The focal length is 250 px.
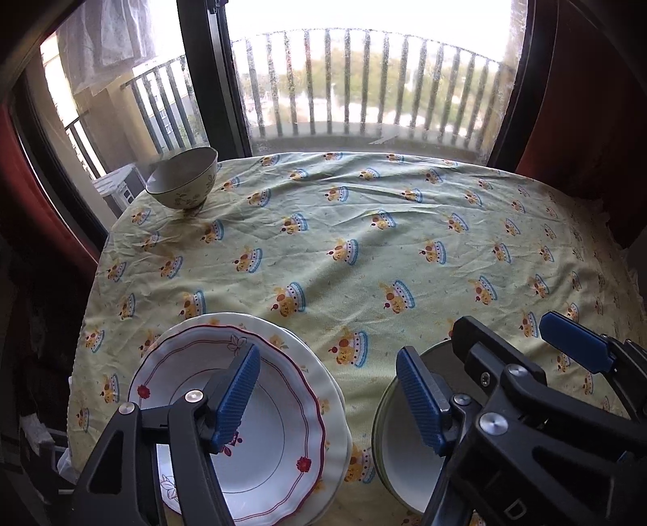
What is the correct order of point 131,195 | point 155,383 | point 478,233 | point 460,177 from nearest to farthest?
point 155,383 < point 478,233 < point 460,177 < point 131,195

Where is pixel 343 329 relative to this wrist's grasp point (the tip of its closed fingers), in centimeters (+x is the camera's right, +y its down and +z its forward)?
(1.8, 1.1, 11.4)

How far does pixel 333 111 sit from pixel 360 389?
23.98 inches

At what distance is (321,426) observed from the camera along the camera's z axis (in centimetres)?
15.4

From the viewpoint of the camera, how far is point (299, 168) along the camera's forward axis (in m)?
0.390

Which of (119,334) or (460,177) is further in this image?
(460,177)

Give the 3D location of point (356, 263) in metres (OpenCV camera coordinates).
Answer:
(0.035, -0.023, 0.285)

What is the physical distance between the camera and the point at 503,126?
0.461m

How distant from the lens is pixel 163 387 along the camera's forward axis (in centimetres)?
17.7

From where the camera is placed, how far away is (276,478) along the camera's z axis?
5.67 inches

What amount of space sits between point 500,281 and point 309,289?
0.246 meters

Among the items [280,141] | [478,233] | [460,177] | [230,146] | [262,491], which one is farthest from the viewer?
[280,141]

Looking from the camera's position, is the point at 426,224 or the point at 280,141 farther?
the point at 280,141

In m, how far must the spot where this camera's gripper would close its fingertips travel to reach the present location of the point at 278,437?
0.104

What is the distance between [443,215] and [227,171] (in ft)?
1.244

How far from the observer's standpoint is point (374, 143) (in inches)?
23.14

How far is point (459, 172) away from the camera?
39.5 centimetres

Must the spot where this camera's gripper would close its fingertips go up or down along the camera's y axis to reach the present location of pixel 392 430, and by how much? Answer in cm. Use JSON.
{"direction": "down", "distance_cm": 5.0}

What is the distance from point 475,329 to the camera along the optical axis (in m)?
0.087

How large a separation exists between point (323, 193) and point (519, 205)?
37.5 centimetres

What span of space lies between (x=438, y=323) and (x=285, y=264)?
0.185 m

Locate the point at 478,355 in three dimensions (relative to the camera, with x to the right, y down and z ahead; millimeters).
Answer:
(55, 26, 75)

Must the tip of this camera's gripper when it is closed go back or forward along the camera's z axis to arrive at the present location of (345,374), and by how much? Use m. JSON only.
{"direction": "forward", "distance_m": 0.091}

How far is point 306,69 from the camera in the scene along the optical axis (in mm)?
419

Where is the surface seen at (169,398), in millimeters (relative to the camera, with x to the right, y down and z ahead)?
(-144, 106, 178)

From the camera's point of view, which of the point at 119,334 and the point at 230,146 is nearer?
the point at 119,334

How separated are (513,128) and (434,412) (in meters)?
0.762
